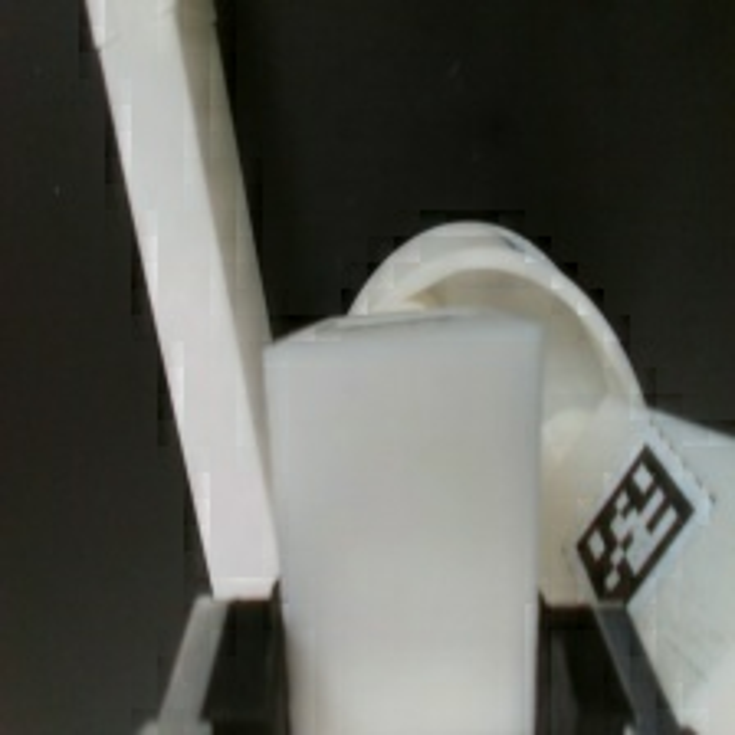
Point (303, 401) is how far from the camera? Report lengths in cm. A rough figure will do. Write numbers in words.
eight centimetres
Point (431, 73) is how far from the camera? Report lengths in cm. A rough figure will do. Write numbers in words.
fifteen centimetres
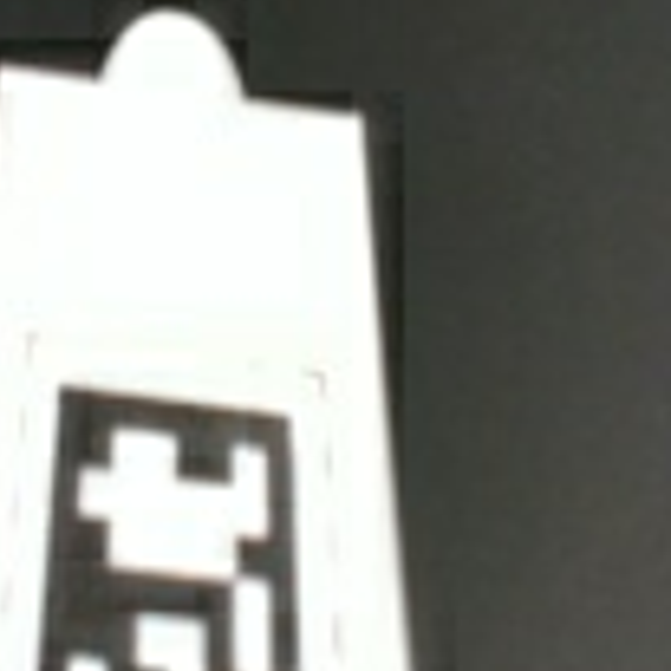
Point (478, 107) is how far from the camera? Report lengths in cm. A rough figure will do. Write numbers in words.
sixteen centimetres
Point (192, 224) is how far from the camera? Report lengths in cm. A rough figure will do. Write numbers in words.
nine centimetres
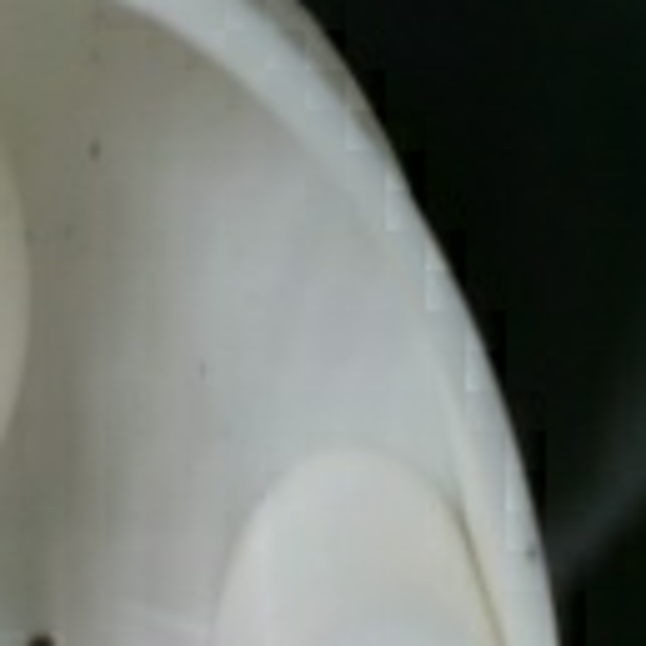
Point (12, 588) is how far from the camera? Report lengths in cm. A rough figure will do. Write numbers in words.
nine centimetres
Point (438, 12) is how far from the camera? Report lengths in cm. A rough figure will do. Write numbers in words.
nine centimetres
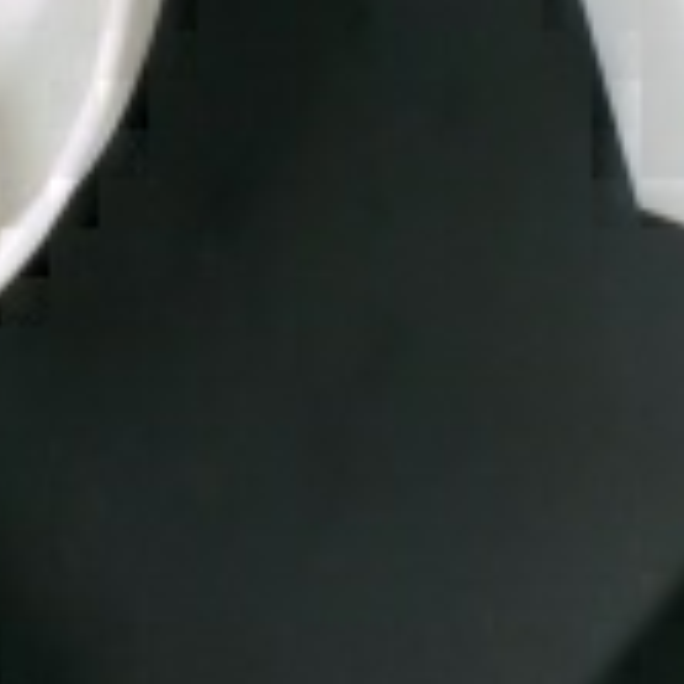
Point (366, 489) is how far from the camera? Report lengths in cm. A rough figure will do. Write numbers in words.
twenty centimetres
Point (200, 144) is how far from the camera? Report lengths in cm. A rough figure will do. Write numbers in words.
nineteen centimetres
